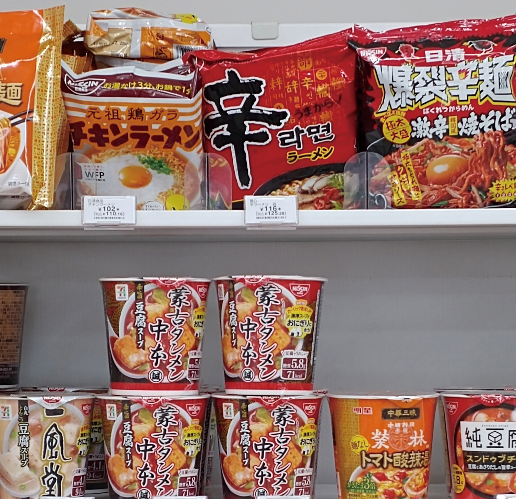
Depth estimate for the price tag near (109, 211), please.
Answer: ~0.979 metres
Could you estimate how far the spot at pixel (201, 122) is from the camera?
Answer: ~1.061 metres
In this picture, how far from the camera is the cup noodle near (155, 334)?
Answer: ~0.990 metres
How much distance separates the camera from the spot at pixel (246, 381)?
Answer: ~0.993 metres
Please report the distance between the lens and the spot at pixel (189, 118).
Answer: ~1.039 metres
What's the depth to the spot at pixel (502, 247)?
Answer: ~1.238 metres
